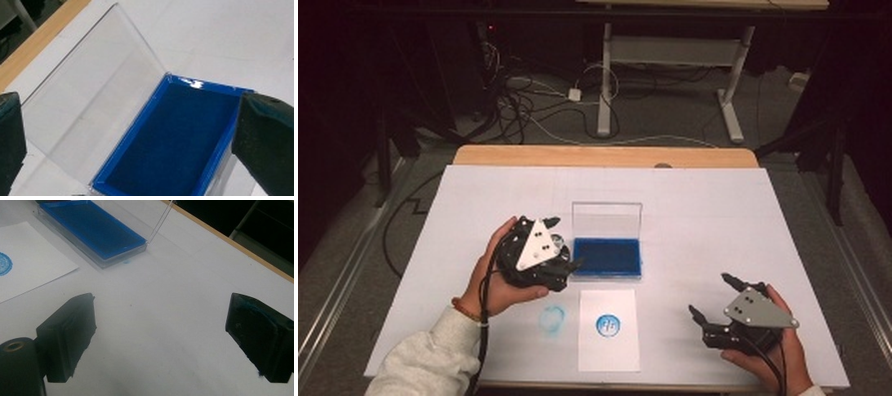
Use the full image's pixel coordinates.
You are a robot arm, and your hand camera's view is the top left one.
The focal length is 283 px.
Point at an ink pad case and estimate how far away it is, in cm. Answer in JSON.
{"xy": [173, 148], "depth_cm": 22.4}
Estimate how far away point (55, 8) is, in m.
2.046
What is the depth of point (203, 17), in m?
0.337
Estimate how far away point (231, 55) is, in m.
0.285
